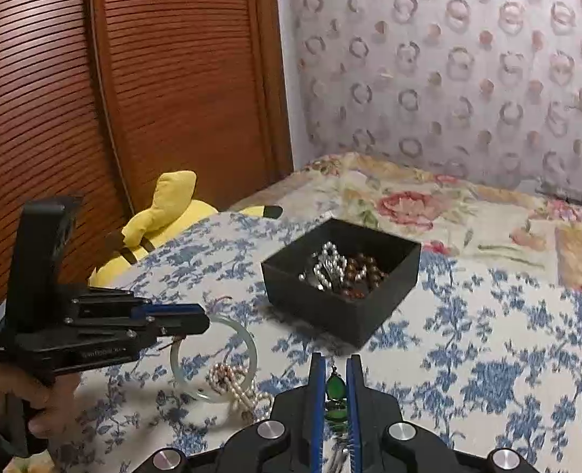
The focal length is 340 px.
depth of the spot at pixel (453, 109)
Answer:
180.1 cm
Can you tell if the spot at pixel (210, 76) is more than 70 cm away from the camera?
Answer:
Yes
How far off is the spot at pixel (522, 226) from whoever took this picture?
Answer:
97.7 cm
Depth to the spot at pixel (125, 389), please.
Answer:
29.6 cm
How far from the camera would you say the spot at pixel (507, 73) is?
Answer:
149.4 cm
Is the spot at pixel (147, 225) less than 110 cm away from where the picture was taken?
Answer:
Yes
